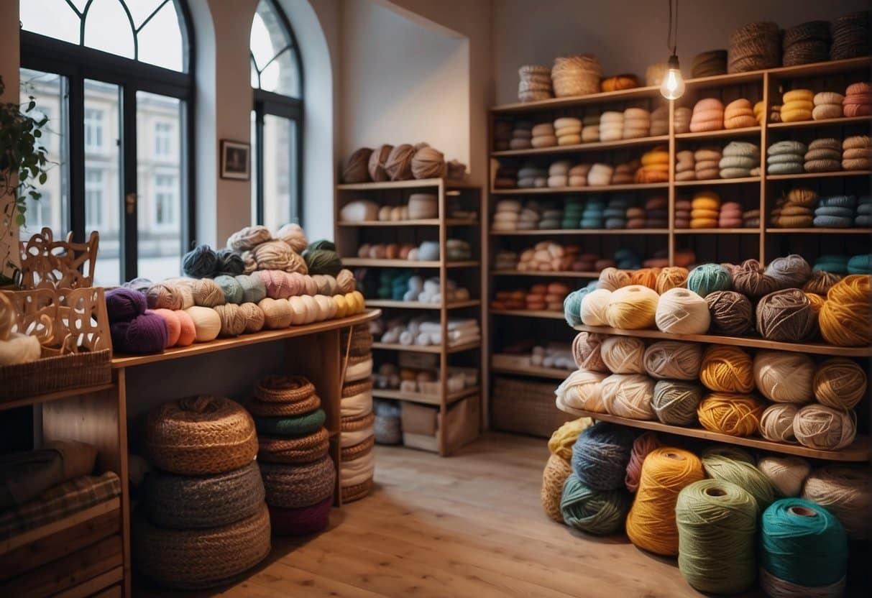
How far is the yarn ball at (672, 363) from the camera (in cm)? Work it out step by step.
Edges: (643, 358), (701, 361)
Real size ≈ 23.3 cm
Size in pixels = sqrt((701 - 643)^2 + (361 - 358)^2) = 58 px
Focal length ≈ 780 px
Distance = focal length * real size / size in pixels = 780 * 23.3 / 58 = 313.3 cm
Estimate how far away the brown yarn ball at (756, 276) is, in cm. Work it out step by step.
Edges: (732, 283), (777, 283)
Real size ≈ 17.4 cm
Size in pixels = 777 - 732 = 45 px
Distance = focal length * real size / size in pixels = 780 * 17.4 / 45 = 301.6 cm
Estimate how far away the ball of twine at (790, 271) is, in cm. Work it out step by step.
Edges: (764, 271), (811, 271)
Real size ≈ 18.4 cm
Size in pixels = 811 - 764 = 47 px
Distance = focal length * real size / size in pixels = 780 * 18.4 / 47 = 305.4 cm
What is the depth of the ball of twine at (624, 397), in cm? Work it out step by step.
Edges: (600, 394), (653, 394)
Real size ≈ 21.7 cm
Size in pixels = 653 - 600 = 53 px
Distance = focal length * real size / size in pixels = 780 * 21.7 / 53 = 319.4 cm
